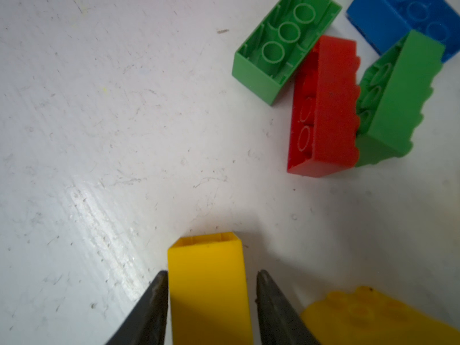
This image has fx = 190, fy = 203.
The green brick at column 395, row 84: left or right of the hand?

right

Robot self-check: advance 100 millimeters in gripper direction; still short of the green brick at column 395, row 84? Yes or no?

no

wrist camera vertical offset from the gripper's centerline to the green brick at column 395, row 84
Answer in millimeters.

up 81 millimeters

